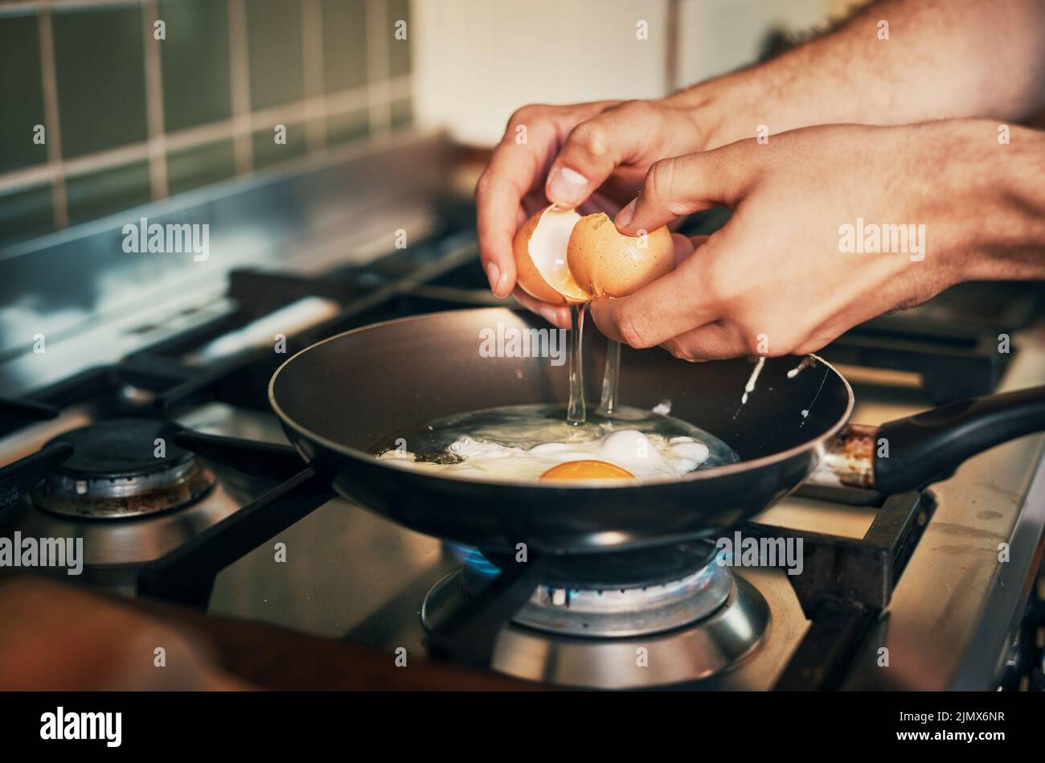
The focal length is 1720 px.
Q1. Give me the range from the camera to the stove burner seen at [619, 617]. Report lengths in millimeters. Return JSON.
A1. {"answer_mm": 671}

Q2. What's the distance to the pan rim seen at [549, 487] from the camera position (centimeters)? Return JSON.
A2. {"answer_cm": 61}

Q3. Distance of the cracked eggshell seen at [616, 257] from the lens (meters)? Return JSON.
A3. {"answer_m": 0.75}

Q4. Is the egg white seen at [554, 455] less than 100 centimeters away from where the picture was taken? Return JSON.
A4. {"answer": true}

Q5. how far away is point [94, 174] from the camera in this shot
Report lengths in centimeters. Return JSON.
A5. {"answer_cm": 96}

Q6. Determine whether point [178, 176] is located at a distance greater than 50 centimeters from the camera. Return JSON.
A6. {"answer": true}

